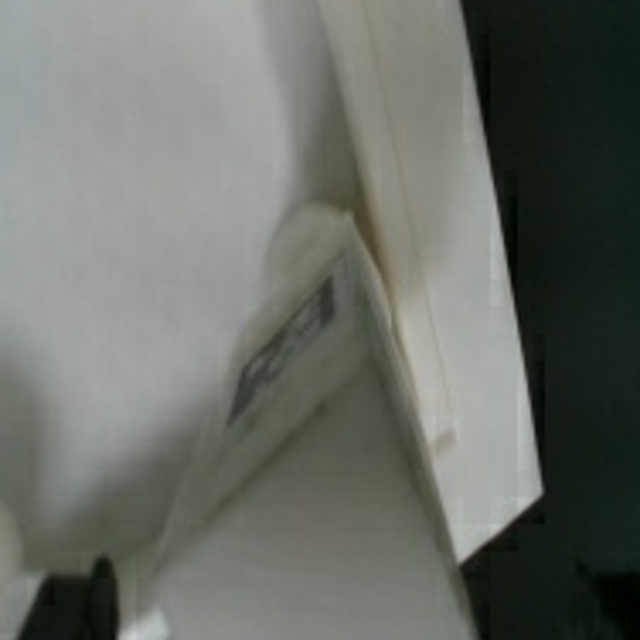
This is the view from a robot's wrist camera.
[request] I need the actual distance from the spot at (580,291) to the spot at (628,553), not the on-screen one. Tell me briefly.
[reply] 2.3 inches
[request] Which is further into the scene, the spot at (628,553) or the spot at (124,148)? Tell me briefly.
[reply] The spot at (628,553), it's more distant.
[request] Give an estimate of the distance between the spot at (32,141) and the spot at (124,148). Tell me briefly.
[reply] It comes to 0.9 inches.
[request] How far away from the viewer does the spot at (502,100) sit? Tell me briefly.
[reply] Maybe 6.2 inches.
